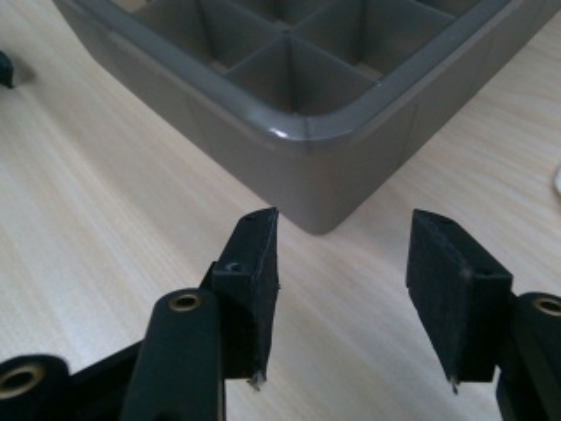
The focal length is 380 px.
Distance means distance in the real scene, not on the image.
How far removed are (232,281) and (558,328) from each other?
5.5 centimetres

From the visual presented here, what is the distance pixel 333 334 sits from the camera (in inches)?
6.07

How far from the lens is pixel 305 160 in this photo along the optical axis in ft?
0.393

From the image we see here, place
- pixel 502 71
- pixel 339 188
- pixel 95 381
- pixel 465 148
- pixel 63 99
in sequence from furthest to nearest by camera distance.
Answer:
1. pixel 63 99
2. pixel 502 71
3. pixel 465 148
4. pixel 339 188
5. pixel 95 381

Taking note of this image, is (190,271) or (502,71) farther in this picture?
(502,71)

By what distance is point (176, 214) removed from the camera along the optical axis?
192 millimetres

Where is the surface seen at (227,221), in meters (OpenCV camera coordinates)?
(-0.025, 0.006, 0.186)

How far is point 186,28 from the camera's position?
225mm

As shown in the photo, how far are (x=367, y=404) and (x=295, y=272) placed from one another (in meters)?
0.059

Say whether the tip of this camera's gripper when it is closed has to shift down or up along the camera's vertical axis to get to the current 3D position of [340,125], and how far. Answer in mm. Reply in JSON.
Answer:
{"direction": "up", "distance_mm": 30}

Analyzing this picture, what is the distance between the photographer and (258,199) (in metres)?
0.191

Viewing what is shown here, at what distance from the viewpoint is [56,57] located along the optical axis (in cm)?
26.8

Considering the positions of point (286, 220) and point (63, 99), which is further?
point (63, 99)

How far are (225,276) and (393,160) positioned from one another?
12.4cm

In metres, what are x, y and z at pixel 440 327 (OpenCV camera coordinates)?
(0.034, 0.025, 0.078)

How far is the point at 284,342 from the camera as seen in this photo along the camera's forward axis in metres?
0.155

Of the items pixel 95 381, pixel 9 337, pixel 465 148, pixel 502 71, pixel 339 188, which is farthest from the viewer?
pixel 502 71

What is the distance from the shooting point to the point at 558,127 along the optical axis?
0.634 feet

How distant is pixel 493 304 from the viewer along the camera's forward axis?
66mm

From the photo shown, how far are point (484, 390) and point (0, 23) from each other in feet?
1.263

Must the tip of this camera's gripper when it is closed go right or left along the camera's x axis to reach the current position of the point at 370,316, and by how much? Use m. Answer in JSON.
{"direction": "right", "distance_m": 0.021}

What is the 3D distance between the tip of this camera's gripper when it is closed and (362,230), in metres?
0.068

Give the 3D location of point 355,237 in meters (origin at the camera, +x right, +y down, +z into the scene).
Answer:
(0.035, 0.013, 0.175)

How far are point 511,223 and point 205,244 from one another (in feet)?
0.466

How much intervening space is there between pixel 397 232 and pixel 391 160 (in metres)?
0.033

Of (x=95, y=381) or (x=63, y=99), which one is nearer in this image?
(x=95, y=381)

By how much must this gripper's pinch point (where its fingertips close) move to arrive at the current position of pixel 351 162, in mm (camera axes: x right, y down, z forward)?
(9, -24, 24)
